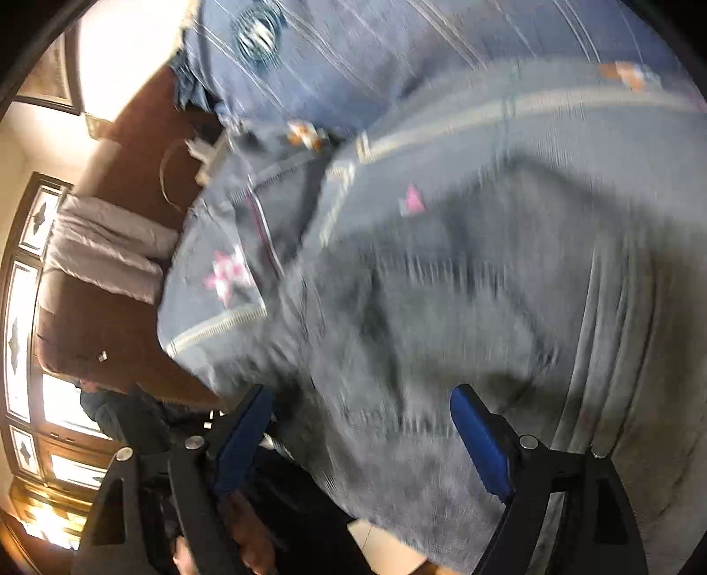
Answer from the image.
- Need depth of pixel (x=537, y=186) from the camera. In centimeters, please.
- 12.6 cm
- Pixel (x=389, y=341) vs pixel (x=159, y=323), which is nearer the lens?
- pixel (x=389, y=341)
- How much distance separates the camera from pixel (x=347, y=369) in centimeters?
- 18.1 cm
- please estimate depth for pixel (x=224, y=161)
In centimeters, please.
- 45.8 cm
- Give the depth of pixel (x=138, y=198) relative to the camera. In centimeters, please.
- 41.9 cm
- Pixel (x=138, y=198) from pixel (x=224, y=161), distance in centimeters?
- 22.0 cm
